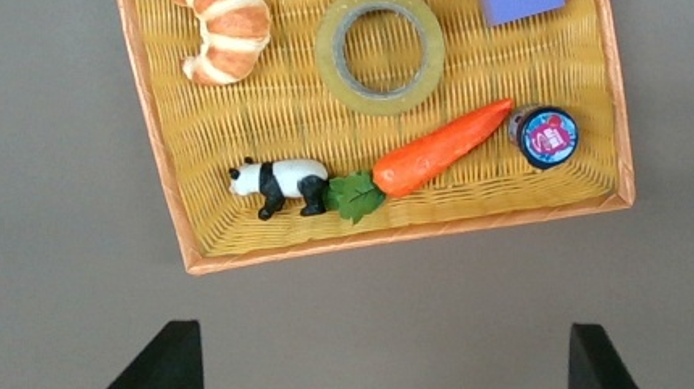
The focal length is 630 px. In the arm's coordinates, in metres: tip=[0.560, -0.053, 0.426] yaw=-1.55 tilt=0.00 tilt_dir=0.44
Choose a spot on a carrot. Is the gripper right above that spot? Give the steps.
Carrot: pixel (417, 162)
Going straight down, the gripper lands at: (414, 158)
Offset right in the image ≈ 0.002 m
Offset up in the image ≈ -0.004 m
Image right, in the arm's axes = (cos(yaw), sin(yaw)) = (cos(-1.55), sin(-1.55)) = (0.021, -1.000)
Image up, in the arm's axes = (-sin(yaw), cos(yaw)) = (1.000, 0.021)
Move = offset right · image right + offset up · image up = 0.002 · (0.021, -1.000) + (-0.004) · (1.000, 0.021) = (-0.004, -0.002) m
Goal = tip + move = (0.560, -0.053) + (-0.004, -0.002) = (0.556, -0.055) m
Length of the move = √((-0.004)² + (-0.002)²) = 0.004 m
Lined up (within 0.02 m)? 0.004 < 0.02, so yes
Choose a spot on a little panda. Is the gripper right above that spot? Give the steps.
Little panda: pixel (299, 178)
Going straight down, the gripper lands at: (414, 158)
Offset right in the image ≈ -0.103 m
Offset up in the image ≈ -0.017 m
Image right, in the arm's axes = (cos(yaw), sin(yaw)) = (cos(-1.55), sin(-1.55)) = (0.021, -1.000)
Image up, in the arm's axes = (-sin(yaw), cos(yaw)) = (1.000, 0.021)
Move = offset right · image right + offset up · image up = -0.103 · (0.021, -1.000) + (-0.017) · (1.000, 0.021) = (-0.019, 0.103) m
Goal = tip + move = (0.560, -0.053) + (-0.019, 0.103) = (0.541, 0.050) m
Length of the move = √((-0.019)² + 0.103²) = 0.105 m
Lined up (within 0.02 m)? 0.105 ≥ 0.02, so no
